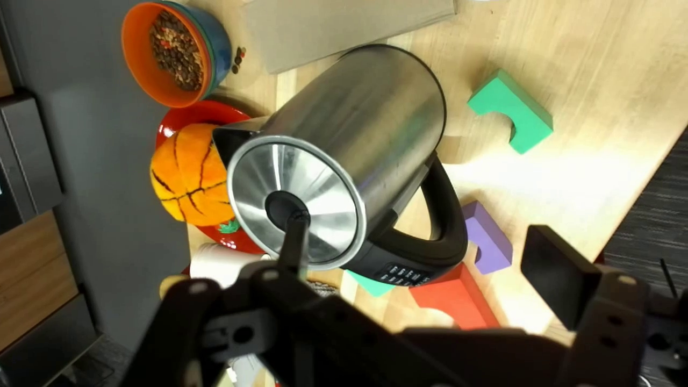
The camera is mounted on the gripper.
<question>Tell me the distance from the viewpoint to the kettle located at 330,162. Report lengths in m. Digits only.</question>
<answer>0.260</answer>
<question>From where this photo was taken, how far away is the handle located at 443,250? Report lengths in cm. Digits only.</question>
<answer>33.4</answer>
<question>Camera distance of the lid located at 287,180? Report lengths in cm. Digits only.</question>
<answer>27.3</answer>
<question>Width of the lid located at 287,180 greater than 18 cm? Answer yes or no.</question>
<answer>no</answer>
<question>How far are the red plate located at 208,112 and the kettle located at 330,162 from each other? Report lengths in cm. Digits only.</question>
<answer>33.5</answer>
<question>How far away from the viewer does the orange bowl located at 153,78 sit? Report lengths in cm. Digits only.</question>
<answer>50.5</answer>
